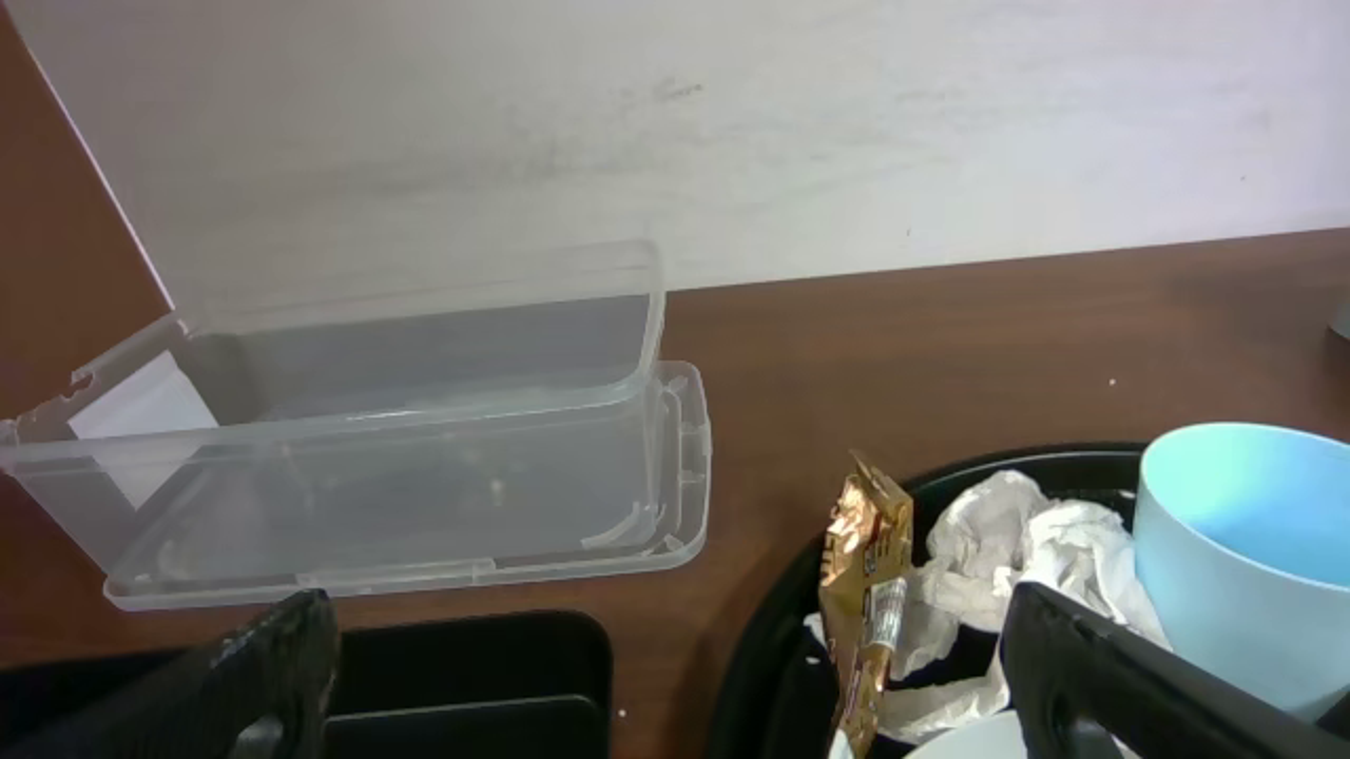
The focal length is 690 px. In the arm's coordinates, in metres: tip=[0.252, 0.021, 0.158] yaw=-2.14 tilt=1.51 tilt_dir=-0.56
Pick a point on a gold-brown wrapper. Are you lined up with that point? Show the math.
Gold-brown wrapper: at (870, 536)
Spot straight below the gripper: below the picture
Error right in the picture ~ 0.063 m
Error up in the picture ~ 0.145 m
Picture right, in the arm's axes = (cos(yaw), sin(yaw)) = (cos(-2.14), sin(-2.14)) = (-0.539, -0.842)
Picture up, in the arm's axes = (-sin(yaw), cos(yaw)) = (0.842, -0.539)
Move = error right * picture right + error up * picture up = 0.063 * (-0.539, -0.842) + 0.145 * (0.842, -0.539) = (0.088, -0.131) m
New position = tip + move = (0.252, 0.021) + (0.088, -0.131) = (0.340, -0.110) m
Length of the move = sqrt(0.088**2 + (-0.131)**2) = 0.158 m
Lined up (within 0.02 m)? 0.158 >= 0.02, so no
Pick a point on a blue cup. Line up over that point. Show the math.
Blue cup: at (1245, 483)
Spot straight below the gripper: below the picture
Error right in the picture ~ 0.192 m
Error up in the picture ~ 0.128 m
Picture right, in the arm's axes = (cos(yaw), sin(yaw)) = (cos(-2.14), sin(-2.14)) = (-0.539, -0.842)
Picture up, in the arm's axes = (-sin(yaw), cos(yaw)) = (0.842, -0.539)
Move = error right * picture right + error up * picture up = 0.192 * (-0.539, -0.842) + 0.128 * (0.842, -0.539) = (0.004, -0.231) m
New position = tip + move = (0.252, 0.021) + (0.004, -0.231) = (0.256, -0.210) m
Length of the move = sqrt(0.004**2 + (-0.231)**2) = 0.231 m
Lined up to begin with (within 0.02 m)? 0.231 >= 0.02, so no
